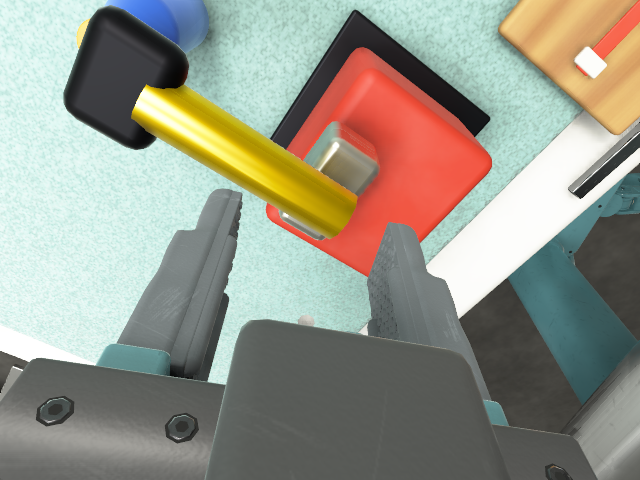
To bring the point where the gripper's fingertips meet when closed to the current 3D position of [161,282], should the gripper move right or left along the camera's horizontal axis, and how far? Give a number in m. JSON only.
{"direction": "left", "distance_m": 0.033}

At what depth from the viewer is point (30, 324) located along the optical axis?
0.621 m

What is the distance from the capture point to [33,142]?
18.72 inches

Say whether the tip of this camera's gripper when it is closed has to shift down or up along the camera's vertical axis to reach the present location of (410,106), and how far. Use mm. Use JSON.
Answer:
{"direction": "up", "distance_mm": 103}

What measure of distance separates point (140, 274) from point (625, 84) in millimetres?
590

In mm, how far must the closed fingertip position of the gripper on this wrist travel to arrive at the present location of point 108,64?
160

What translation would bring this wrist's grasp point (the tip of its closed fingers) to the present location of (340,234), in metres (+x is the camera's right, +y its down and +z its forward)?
(0.023, -0.005, 0.237)

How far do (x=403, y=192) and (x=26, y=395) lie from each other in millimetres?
335

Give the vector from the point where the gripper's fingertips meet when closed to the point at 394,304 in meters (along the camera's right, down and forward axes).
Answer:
(0.025, 0.018, -0.039)

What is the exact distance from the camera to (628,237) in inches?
56.78

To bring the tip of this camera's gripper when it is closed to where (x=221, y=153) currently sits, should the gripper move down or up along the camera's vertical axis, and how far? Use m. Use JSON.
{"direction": "up", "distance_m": 0.050}

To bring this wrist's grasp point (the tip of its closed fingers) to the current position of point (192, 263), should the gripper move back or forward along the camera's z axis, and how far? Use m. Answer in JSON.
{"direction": "back", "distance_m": 0.049}

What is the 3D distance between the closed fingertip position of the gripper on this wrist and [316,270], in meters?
0.409

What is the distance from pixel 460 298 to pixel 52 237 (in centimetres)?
54.9

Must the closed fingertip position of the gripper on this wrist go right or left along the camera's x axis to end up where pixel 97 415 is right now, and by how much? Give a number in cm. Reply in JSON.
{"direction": "left", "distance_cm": 2.8}

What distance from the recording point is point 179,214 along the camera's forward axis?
52.2 centimetres

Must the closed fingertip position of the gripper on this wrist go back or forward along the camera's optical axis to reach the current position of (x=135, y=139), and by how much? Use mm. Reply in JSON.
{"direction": "forward", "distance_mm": 95}

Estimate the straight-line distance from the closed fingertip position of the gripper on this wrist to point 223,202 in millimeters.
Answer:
36

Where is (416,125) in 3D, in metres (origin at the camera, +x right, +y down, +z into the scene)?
(0.076, -0.090, 0.340)

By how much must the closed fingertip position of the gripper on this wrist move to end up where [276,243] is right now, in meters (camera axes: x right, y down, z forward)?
(-0.051, 0.005, 0.385)
